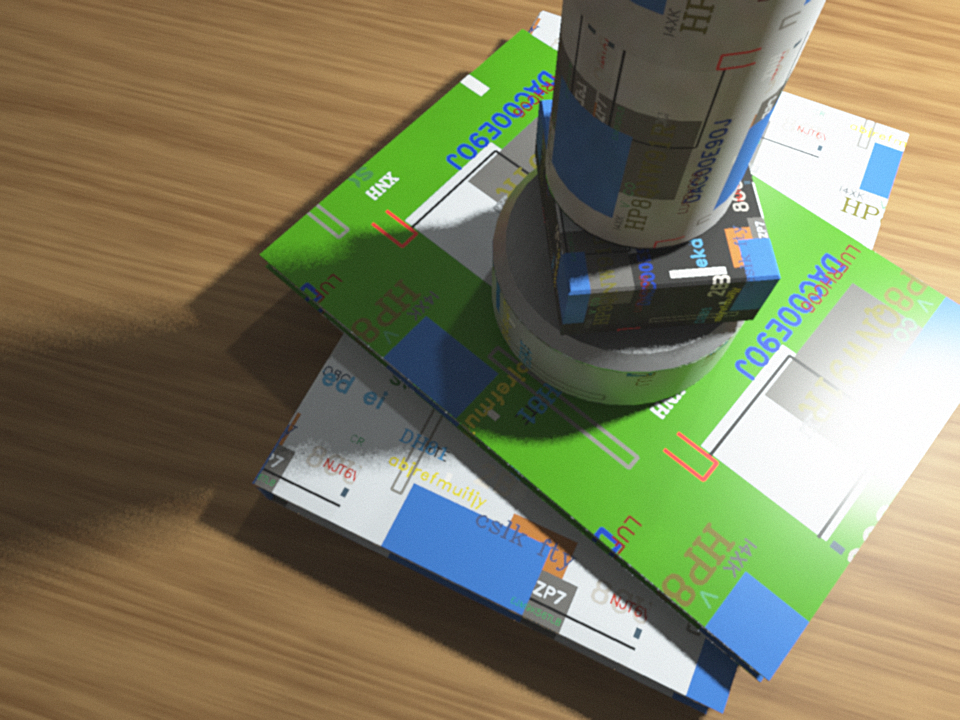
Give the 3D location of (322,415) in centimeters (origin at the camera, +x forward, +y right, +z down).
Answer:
(27.4, -5.4, 1.9)

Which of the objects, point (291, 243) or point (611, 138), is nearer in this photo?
point (611, 138)

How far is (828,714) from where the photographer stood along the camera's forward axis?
0.829 ft

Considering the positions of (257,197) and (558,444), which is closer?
(558,444)

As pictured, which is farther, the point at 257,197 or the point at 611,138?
the point at 257,197

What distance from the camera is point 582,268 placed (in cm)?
21.6

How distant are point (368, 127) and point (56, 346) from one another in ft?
0.512

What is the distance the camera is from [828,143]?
0.321 meters

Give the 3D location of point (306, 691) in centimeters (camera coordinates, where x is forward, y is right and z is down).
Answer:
(25.6, -5.6, 10.6)

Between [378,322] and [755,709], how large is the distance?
17.6 cm

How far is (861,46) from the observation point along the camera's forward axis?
37.0 centimetres

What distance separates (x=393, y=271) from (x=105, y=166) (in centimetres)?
15.1

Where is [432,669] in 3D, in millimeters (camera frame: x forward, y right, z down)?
(259, -15, 100)

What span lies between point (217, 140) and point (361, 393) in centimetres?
14.9

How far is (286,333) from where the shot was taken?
12.20 inches

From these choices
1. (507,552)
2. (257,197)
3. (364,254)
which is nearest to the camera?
(507,552)

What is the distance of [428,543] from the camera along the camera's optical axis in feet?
0.838

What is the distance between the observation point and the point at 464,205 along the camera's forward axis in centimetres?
29.9

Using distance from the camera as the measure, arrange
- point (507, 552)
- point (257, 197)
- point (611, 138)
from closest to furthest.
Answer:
1. point (611, 138)
2. point (507, 552)
3. point (257, 197)

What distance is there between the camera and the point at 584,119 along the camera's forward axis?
0.183m

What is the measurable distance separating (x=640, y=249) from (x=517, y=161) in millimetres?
104

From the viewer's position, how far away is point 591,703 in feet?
0.835

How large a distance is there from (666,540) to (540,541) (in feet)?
0.129
